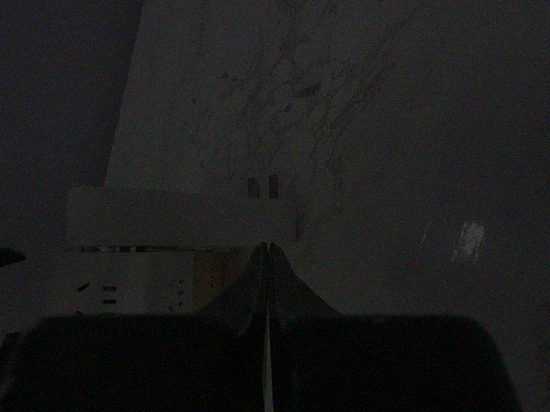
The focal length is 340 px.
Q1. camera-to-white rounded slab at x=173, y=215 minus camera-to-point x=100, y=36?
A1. -15.8 in

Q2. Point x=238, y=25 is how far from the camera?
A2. 12.8 in

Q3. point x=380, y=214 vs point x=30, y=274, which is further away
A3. Point x=30, y=274

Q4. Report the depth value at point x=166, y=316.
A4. 1.4 in

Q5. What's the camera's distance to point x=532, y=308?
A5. 5.2 in

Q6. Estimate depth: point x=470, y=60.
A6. 6.3 in

